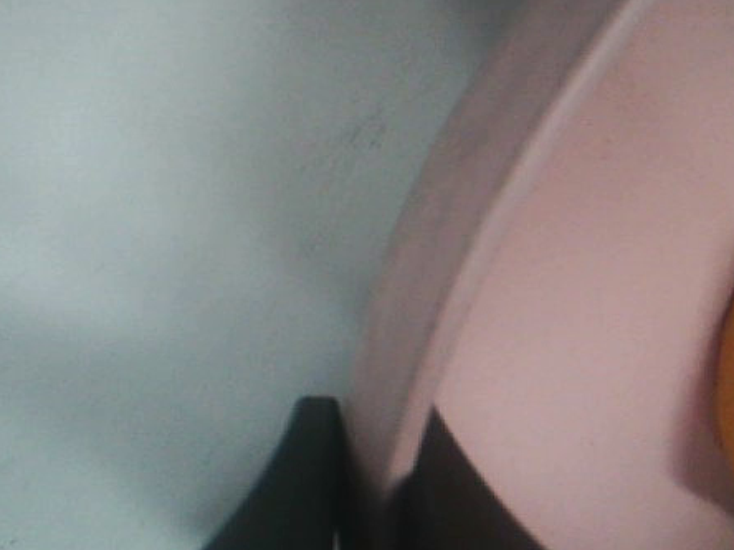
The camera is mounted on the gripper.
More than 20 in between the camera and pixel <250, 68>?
No.
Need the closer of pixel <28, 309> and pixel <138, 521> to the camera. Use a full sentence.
Of pixel <28, 309> and pixel <138, 521>, the camera is closer to pixel <28, 309>.
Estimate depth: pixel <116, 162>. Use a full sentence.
The distance between the camera and pixel <116, 162> comes out to 7.1 in.
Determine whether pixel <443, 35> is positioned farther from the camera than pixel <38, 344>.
Yes.
